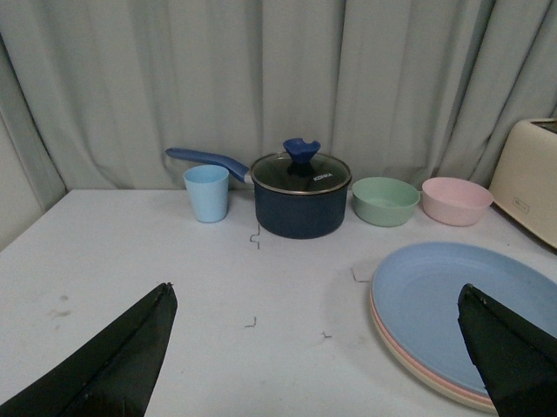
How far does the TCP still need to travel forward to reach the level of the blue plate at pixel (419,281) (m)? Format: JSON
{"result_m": 0.273}
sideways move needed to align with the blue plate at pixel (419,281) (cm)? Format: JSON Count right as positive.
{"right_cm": 17.8}
